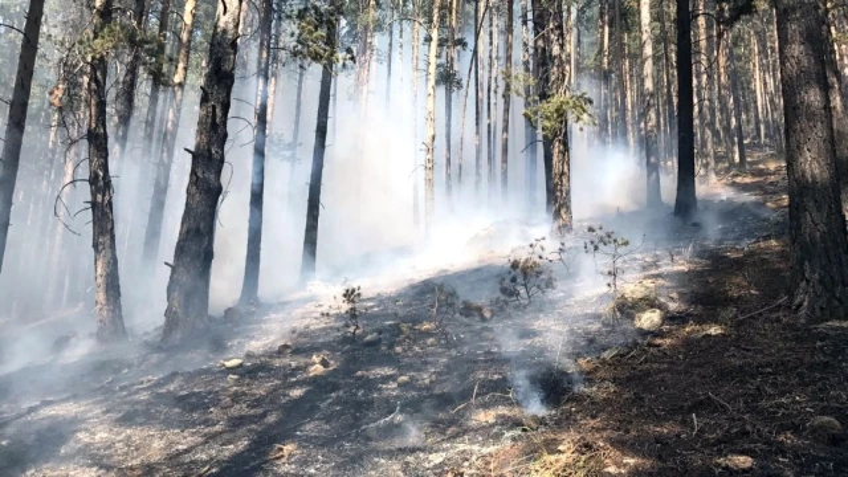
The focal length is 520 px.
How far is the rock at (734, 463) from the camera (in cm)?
298.0
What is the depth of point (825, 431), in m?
3.127
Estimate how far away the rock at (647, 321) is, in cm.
609.0
